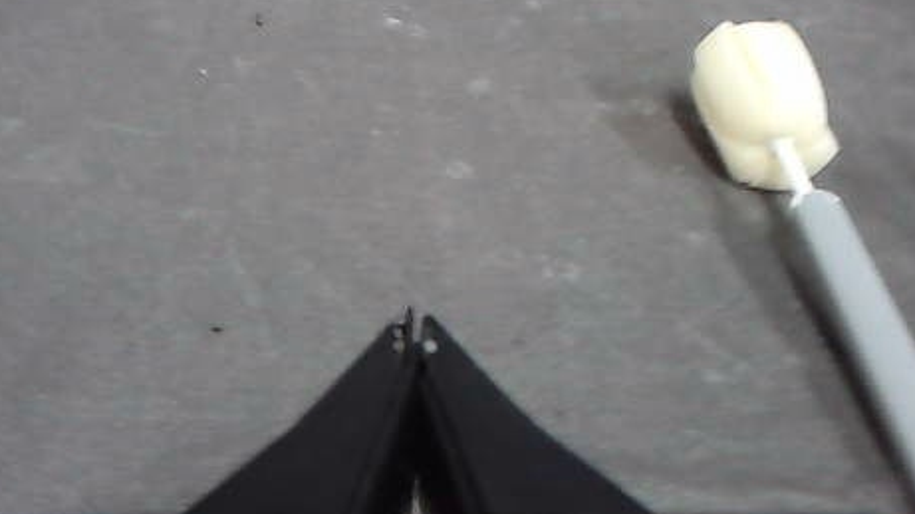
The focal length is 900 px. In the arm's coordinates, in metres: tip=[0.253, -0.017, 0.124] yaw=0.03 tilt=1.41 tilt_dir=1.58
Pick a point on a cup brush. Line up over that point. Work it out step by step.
Cup brush: pixel (844, 282)
Going straight down, the gripper lands: below the image
Gap right in the image ≈ 0.169 m
Gap up in the image ≈ 0.158 m
Image right, in the arm's axes = (cos(yaw), sin(yaw)) = (cos(0.03), sin(0.03)) = (1.000, 0.030)
Image up, in the arm's axes = (-sin(yaw), cos(yaw)) = (-0.030, 1.000)
Move = gap right × image right + gap up × image up = 0.169 × (1.000, 0.030) + 0.158 × (-0.030, 1.000) = (0.164, 0.163) m
Target = tip + move = (0.253, -0.017) + (0.164, 0.163) = (0.417, 0.146) m
Distance to move = √(0.164² + 0.163²) = 0.231 m
Lined up before the move (within 0.02 m)? 0.231 ≥ 0.02, so no
